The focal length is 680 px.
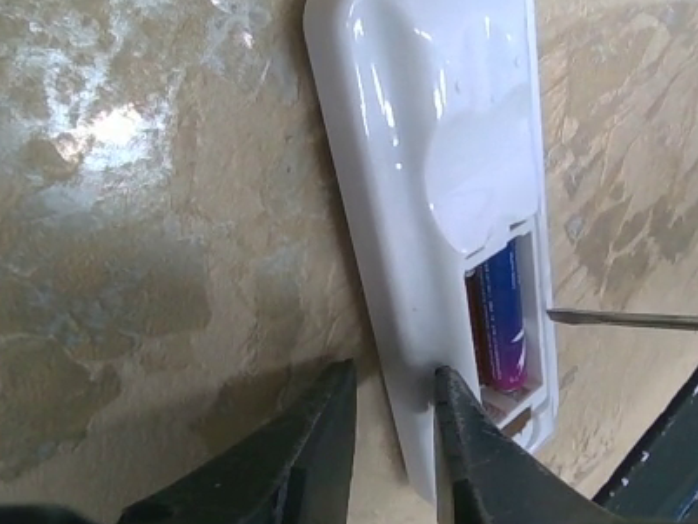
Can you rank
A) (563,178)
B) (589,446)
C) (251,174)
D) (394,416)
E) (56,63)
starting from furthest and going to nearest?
(589,446) → (563,178) → (394,416) → (251,174) → (56,63)

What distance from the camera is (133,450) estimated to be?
0.13 metres

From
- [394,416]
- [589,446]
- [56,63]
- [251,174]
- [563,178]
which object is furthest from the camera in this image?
[589,446]

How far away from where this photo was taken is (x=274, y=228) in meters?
0.13

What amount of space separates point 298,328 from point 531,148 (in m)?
0.06

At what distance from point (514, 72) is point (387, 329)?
0.06 meters

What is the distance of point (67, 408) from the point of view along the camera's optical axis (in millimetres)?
118

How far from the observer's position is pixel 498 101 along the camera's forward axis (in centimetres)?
12.7

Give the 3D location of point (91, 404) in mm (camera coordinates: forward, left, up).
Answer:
(121, 44, -24)

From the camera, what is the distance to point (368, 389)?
160 millimetres

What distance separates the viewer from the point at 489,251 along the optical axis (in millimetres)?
139

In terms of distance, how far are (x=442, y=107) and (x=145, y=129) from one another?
0.05 meters

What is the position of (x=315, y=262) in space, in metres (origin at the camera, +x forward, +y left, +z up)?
(0.140, 0.006, 0.000)

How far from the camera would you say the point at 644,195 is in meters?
0.21

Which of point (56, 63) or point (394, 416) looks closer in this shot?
point (56, 63)

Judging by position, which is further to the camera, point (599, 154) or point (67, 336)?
point (599, 154)

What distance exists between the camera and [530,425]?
0.17 meters

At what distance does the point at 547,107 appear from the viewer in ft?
0.55

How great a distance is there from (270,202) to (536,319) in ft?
0.23

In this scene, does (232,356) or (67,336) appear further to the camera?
(232,356)

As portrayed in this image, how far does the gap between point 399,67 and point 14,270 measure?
0.07 metres

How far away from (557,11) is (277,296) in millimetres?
97

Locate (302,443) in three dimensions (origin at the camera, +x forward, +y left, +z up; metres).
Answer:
(0.100, 0.007, -0.026)
